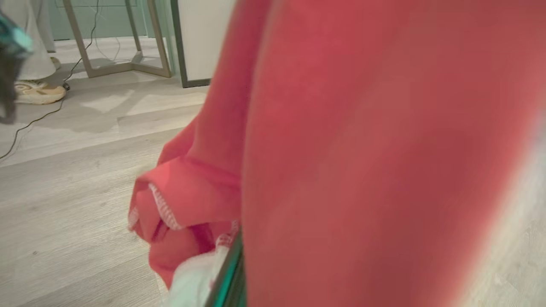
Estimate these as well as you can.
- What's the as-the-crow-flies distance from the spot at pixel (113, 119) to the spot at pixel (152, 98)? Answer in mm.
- 266 mm
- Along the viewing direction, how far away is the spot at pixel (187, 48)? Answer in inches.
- 48.5 in
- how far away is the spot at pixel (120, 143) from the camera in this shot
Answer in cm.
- 90.5 cm
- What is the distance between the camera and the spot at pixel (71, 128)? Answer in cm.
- 93.8 cm
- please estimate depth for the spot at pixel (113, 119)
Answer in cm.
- 102.5 cm
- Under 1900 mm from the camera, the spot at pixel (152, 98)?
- yes
